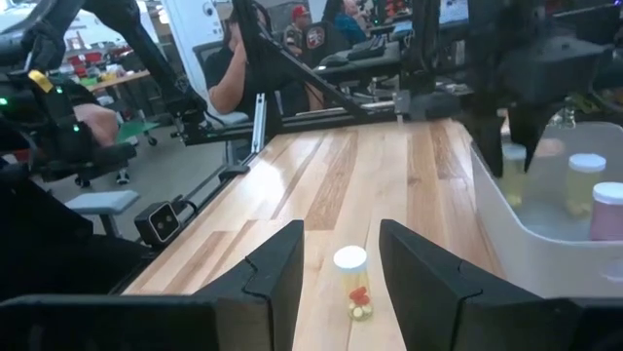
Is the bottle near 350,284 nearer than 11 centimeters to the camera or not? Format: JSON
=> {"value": false}
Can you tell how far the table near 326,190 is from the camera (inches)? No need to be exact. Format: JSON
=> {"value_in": 19}
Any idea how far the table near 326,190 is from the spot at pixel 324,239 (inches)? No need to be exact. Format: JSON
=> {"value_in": 5}
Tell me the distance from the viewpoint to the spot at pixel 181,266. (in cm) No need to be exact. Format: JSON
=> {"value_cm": 39}
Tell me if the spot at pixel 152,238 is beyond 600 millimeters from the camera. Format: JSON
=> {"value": false}
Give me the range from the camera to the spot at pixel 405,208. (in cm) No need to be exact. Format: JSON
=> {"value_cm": 40}
